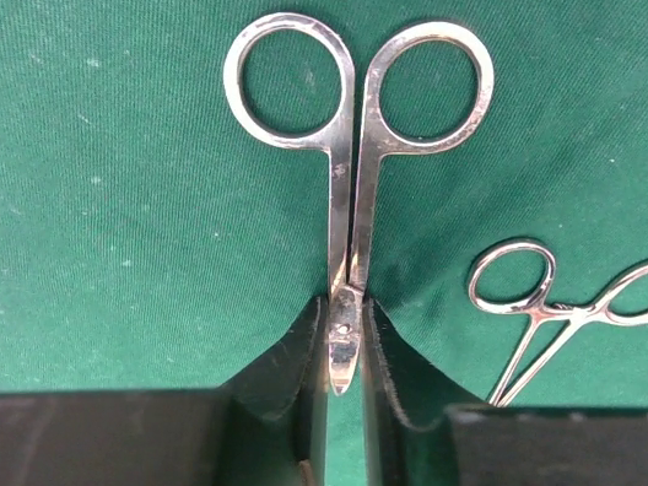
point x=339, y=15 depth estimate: 92 mm
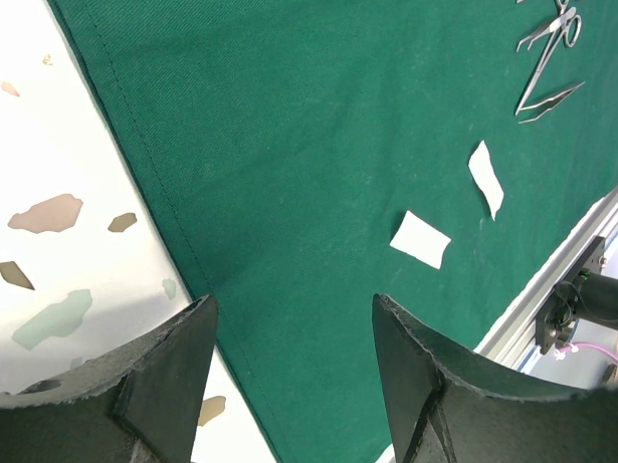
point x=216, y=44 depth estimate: 147 mm
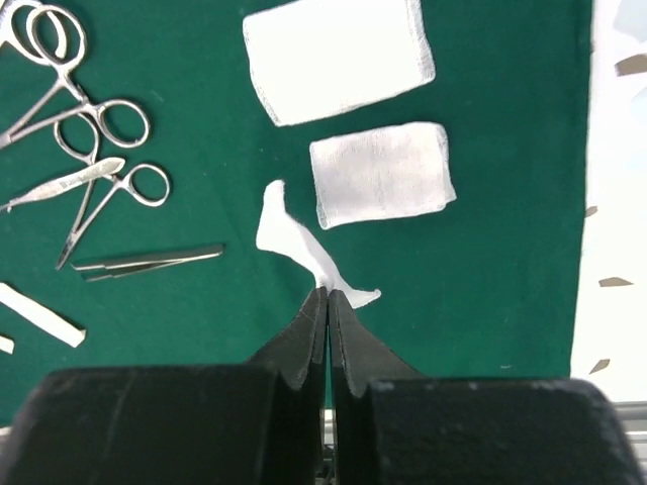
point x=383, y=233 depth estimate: 223 mm
